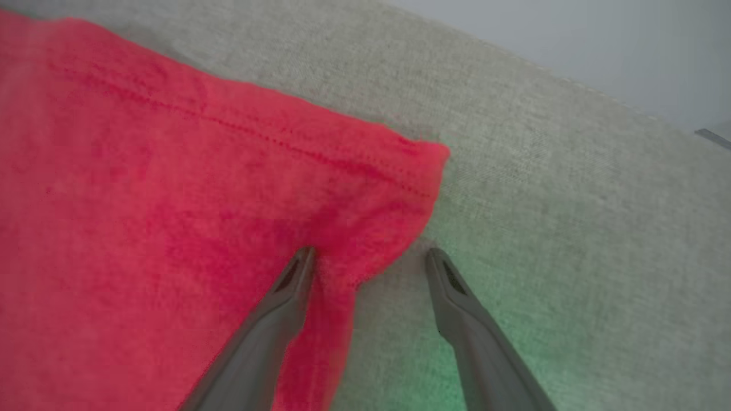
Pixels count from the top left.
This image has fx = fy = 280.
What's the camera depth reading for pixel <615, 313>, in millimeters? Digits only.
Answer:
112
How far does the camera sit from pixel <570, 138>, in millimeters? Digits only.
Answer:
127
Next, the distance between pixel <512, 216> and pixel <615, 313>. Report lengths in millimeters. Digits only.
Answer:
57
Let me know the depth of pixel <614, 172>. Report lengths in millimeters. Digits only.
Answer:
125
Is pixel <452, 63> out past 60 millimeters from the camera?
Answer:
Yes
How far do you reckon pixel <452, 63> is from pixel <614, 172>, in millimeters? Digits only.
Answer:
88
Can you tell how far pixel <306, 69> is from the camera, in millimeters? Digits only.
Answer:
126
